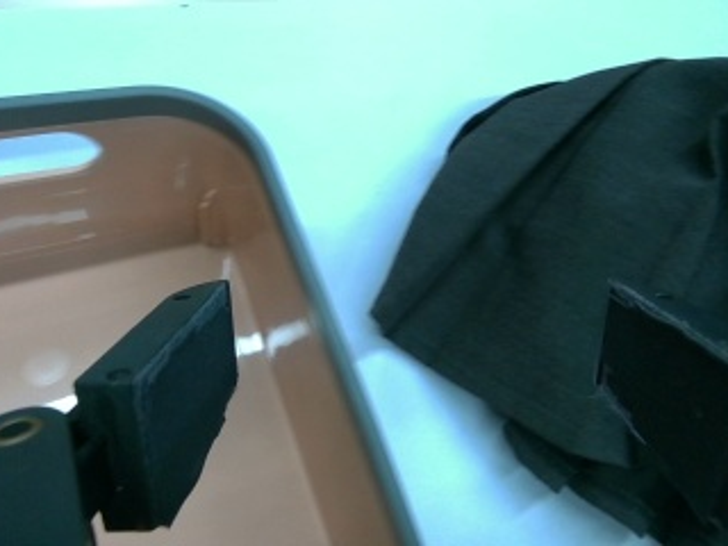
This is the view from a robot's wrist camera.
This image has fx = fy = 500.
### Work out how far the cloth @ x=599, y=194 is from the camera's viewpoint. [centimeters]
22.6 centimetres

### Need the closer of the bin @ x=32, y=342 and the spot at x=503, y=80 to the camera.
the bin @ x=32, y=342

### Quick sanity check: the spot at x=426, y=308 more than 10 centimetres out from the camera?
yes

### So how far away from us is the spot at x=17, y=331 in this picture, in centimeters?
22.0 centimetres

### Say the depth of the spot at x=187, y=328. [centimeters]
7.9 centimetres

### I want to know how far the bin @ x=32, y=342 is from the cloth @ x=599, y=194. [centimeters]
26.4 centimetres

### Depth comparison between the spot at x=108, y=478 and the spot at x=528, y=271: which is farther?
the spot at x=528, y=271

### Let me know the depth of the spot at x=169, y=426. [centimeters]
7.2 centimetres

